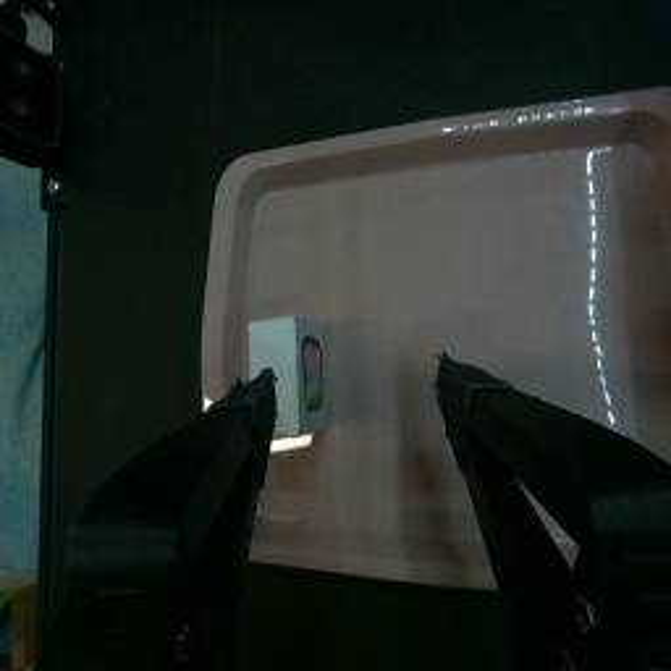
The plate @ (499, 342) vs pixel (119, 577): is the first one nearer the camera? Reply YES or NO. NO.
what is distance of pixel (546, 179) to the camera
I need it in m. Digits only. 0.18
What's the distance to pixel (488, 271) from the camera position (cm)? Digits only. 18
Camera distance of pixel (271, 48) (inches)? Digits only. 9
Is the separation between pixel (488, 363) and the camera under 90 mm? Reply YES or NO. NO.
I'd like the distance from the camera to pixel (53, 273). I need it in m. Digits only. 0.25
